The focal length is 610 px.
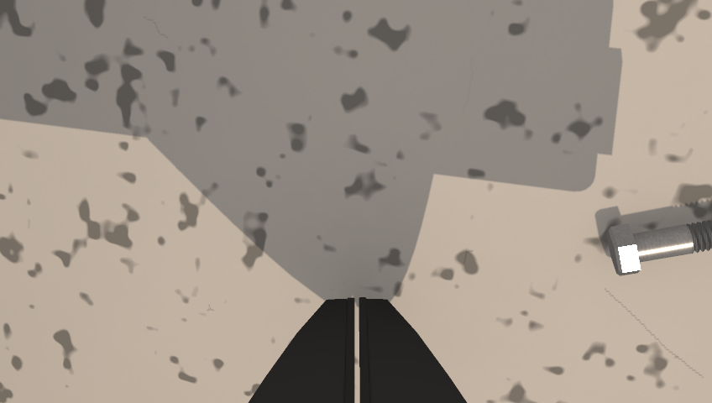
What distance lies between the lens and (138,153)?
144 mm

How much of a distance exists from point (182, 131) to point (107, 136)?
1.9cm

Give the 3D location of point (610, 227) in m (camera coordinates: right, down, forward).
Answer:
(0.051, 0.005, 0.122)

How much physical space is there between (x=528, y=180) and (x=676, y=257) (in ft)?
0.111

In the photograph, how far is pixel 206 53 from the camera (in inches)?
5.26

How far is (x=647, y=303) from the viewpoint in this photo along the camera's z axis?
0.130 meters

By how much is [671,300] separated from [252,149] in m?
0.096

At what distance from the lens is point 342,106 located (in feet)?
0.429

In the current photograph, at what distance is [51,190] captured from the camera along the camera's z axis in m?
0.151

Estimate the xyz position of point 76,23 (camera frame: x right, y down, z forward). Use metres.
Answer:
(-0.063, -0.040, 0.138)

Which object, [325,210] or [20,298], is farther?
[20,298]

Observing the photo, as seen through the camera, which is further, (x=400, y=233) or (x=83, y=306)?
(x=83, y=306)

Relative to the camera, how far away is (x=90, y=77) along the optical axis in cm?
14.1

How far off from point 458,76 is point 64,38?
0.089 meters

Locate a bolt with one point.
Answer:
(656, 244)

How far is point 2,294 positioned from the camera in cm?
16.4

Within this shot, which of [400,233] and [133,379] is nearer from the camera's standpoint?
[400,233]

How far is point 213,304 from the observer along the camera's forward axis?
151 millimetres
